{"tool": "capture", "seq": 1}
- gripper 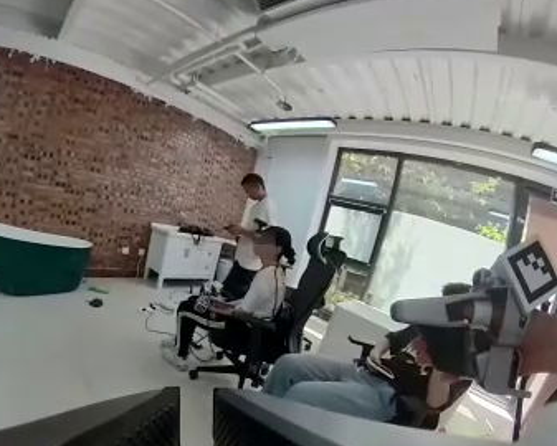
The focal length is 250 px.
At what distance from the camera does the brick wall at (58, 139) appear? Around 6.3 feet
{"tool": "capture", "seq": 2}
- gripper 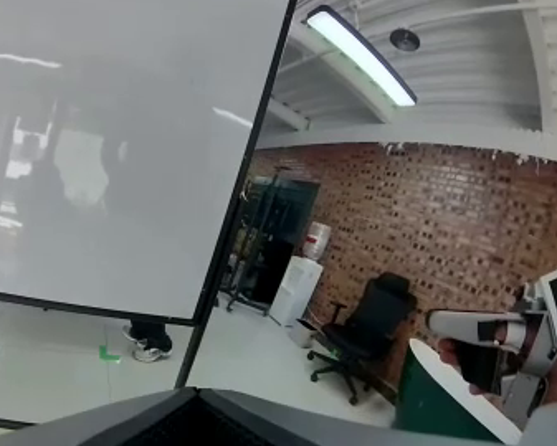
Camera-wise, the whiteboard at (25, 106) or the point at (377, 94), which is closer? The whiteboard at (25, 106)
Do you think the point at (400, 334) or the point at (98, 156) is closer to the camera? The point at (98, 156)
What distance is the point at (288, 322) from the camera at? Around 9.4 feet
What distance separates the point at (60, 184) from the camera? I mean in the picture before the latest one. Around 6.5 feet
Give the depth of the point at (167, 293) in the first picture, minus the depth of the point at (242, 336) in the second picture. 1.7 feet
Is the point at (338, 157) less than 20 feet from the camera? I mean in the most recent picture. Yes
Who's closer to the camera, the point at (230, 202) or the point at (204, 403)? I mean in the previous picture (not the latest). The point at (204, 403)
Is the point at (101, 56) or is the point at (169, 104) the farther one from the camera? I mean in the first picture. The point at (169, 104)
